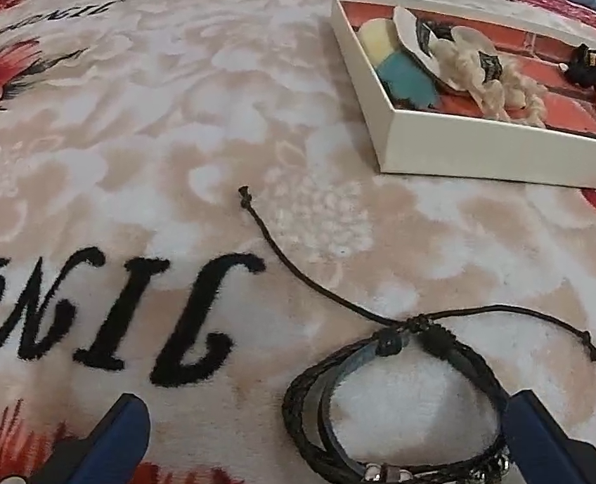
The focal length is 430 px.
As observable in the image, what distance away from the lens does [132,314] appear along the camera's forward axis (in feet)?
0.48

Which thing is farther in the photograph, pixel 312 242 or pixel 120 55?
pixel 120 55

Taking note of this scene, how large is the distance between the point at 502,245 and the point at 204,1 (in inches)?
16.37

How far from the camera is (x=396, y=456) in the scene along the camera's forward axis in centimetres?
11.4

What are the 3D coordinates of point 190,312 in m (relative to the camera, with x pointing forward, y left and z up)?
(0.149, 0.038, -0.024)

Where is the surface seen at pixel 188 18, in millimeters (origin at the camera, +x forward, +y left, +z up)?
(379, 110, 221)

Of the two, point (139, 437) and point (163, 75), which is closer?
point (139, 437)

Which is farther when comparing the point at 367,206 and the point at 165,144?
the point at 165,144

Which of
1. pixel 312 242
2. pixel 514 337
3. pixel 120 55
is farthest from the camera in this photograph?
pixel 120 55

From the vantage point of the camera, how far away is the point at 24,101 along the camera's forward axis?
26.8 centimetres

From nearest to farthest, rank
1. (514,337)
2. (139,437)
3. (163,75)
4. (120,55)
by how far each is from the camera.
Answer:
(139,437)
(514,337)
(163,75)
(120,55)

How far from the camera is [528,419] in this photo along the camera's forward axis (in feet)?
0.30

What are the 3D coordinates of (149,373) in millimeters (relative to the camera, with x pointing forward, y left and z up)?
(131, 49, -42)

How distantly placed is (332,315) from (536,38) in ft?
1.31

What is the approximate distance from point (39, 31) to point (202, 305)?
0.46 m

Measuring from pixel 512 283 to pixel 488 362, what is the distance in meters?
0.04

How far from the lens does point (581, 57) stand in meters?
0.35

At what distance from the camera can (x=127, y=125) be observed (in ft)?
0.77

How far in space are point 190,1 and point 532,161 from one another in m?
0.41

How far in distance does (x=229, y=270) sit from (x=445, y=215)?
0.10m

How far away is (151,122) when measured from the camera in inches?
9.28

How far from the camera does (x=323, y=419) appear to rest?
0.382 feet

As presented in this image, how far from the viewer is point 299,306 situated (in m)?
0.15
